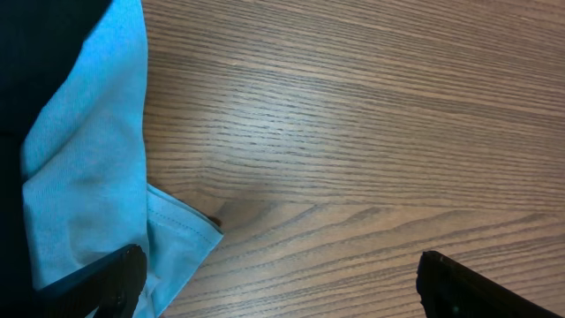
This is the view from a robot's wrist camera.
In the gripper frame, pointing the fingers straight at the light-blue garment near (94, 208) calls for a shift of 10.6 centimetres left and 2.3 centimetres down.
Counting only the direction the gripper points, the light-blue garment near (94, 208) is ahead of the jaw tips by 6.1 centimetres.
